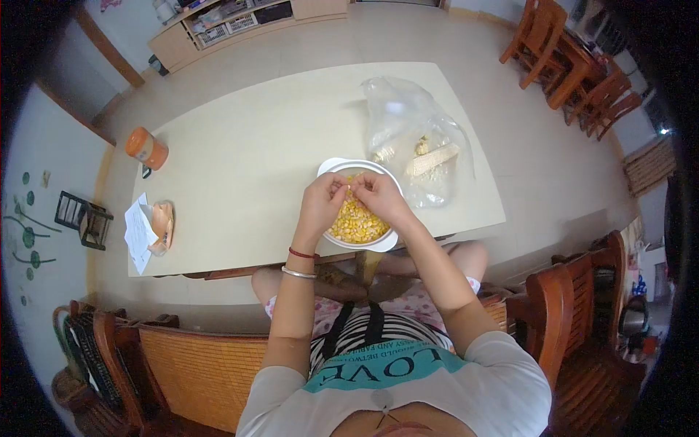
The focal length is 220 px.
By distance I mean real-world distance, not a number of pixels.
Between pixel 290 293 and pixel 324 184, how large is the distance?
186 millimetres

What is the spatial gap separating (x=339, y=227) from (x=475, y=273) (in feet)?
1.42

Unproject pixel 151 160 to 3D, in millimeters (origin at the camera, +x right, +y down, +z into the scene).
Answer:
(-660, -228, 537)

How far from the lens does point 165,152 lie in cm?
57.1

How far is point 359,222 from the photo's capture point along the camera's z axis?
435mm

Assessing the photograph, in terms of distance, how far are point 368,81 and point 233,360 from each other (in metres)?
0.89

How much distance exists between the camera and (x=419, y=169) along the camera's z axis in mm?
489

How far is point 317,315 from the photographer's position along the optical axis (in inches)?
21.26

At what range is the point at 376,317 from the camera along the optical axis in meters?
0.41

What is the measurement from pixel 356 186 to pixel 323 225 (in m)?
0.09

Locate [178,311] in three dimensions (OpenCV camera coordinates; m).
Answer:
(-0.846, 0.439, 0.864)

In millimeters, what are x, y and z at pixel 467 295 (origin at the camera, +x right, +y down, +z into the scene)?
(218, 119, 328)

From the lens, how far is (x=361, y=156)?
55.4 cm

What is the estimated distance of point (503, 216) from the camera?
1.529ft

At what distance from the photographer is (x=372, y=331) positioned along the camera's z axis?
36.6cm

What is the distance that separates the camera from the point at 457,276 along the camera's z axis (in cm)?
33.5
